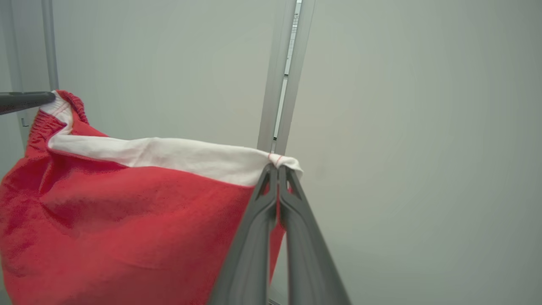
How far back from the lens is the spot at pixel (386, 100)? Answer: 41.8 centimeters
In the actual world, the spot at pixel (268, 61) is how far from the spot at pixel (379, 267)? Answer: 55.0 centimeters
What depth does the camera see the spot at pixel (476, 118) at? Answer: 36.6 centimeters
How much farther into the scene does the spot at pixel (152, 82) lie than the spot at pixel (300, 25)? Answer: 18.2 centimeters
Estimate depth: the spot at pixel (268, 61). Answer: 48.9 centimeters
